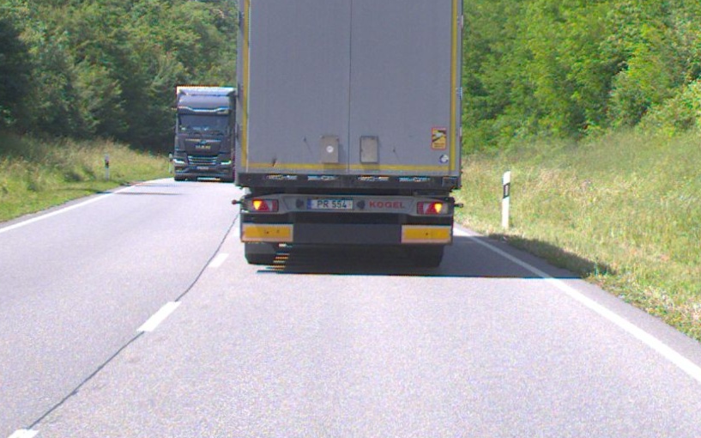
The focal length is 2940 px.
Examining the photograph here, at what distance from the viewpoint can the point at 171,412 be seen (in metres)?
16.6

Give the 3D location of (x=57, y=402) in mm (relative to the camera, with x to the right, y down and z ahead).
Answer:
(-1708, 1062, 17277)

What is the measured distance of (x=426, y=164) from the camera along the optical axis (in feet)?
106

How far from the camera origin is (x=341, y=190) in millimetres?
35892

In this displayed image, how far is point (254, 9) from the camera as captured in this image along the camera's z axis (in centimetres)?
3243

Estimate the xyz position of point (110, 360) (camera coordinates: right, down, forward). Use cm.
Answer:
(-163, 95, 2011)

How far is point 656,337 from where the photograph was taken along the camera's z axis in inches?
917

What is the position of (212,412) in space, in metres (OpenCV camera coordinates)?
(-0.78, 1.08, 16.64)

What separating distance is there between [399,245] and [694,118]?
46.1 meters

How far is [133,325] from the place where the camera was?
24.1 m

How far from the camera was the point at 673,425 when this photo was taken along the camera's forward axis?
16.0 m

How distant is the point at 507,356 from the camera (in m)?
20.6

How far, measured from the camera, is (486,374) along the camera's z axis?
19.5 meters
